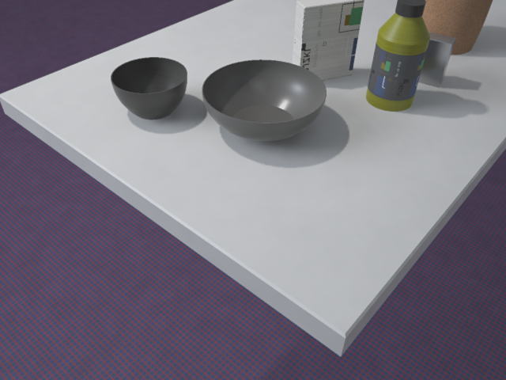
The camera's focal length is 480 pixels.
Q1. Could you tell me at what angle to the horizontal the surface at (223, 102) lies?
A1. Approx. 42 deg.

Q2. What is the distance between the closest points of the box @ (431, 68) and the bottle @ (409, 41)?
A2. Approx. 34mm.

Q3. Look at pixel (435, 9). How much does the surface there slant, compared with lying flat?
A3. Approx. 88 deg.

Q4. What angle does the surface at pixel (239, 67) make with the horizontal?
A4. Approx. 82 deg.

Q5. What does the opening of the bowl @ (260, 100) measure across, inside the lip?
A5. Approx. 134mm.

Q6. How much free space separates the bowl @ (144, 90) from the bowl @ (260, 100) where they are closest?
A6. Approx. 23mm.

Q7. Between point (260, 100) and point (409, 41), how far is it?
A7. Approx. 181mm.

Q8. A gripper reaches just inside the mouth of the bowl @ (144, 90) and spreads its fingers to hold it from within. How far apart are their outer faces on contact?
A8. Approx. 84mm.

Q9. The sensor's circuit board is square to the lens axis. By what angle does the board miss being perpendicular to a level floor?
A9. Approx. 42 deg.

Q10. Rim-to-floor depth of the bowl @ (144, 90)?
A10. Approx. 42mm.

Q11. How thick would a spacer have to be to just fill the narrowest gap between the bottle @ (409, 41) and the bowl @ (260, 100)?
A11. Approx. 72mm.

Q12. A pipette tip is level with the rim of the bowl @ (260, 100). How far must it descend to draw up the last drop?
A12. Approx. 44mm.

